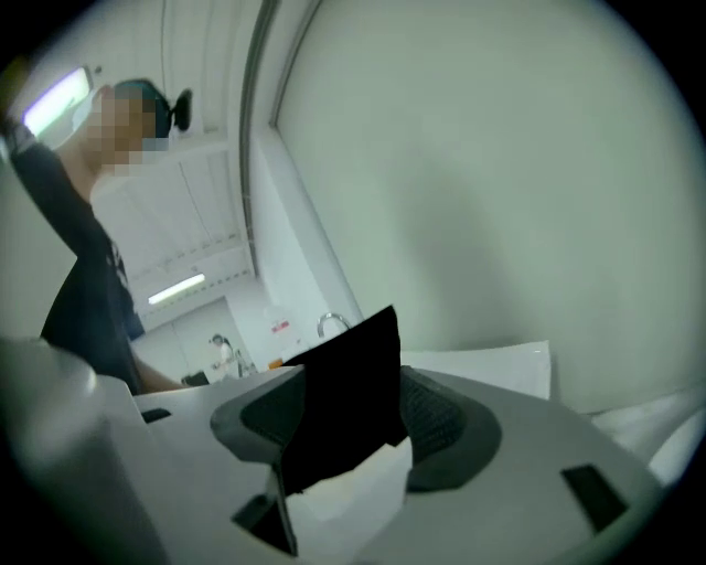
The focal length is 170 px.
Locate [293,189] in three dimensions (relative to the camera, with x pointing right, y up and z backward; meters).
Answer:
(-0.347, 0.545, -0.871)

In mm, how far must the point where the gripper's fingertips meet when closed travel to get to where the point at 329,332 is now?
832

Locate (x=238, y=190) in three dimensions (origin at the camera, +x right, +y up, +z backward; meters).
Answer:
(-1.257, 1.011, -1.481)

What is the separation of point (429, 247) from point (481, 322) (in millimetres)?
263

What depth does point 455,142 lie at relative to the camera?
29.4cm

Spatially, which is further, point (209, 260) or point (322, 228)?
point (209, 260)

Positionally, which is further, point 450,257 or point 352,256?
point 352,256

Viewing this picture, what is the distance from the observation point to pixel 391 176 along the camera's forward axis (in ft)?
1.51

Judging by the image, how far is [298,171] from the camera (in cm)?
89.8

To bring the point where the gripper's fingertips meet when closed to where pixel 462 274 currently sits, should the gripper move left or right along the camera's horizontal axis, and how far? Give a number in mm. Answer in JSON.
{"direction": "right", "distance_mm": 304}

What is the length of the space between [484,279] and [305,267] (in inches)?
30.54

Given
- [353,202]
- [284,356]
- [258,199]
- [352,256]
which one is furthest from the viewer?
[284,356]

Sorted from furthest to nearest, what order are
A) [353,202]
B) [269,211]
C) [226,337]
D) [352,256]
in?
[226,337] → [269,211] → [352,256] → [353,202]

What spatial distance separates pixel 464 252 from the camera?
1.251 ft

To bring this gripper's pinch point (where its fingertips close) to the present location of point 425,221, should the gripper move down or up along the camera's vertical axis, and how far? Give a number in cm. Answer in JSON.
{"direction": "up", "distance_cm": 22.6}

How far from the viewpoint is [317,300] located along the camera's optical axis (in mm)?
884

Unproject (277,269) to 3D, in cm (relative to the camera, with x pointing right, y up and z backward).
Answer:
(-71.8, 11.8, -149.4)

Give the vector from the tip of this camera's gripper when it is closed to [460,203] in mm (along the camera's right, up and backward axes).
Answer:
(273, 248, -242)

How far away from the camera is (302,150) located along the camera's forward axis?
0.78 metres

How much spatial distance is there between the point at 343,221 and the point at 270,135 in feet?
3.23

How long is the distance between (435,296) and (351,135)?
2.150 feet

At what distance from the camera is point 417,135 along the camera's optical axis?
0.35 m

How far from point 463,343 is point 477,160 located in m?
0.51

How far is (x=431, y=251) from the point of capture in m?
0.45

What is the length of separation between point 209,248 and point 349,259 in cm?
274.6

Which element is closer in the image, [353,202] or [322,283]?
[353,202]

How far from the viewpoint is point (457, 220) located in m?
0.37
